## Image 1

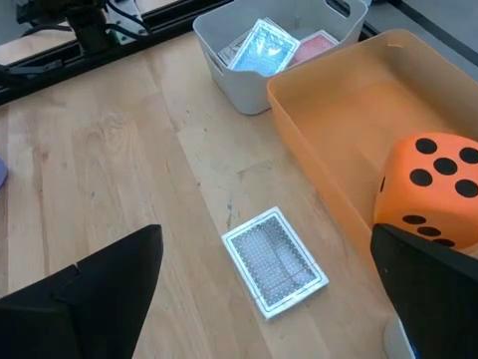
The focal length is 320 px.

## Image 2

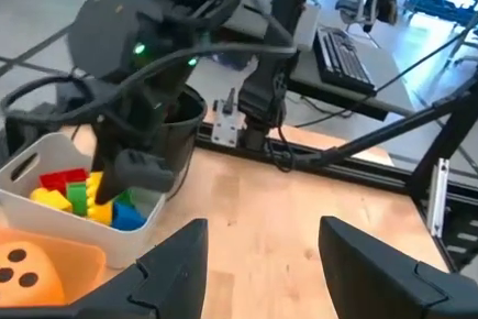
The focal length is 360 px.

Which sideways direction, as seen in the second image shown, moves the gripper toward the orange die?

left

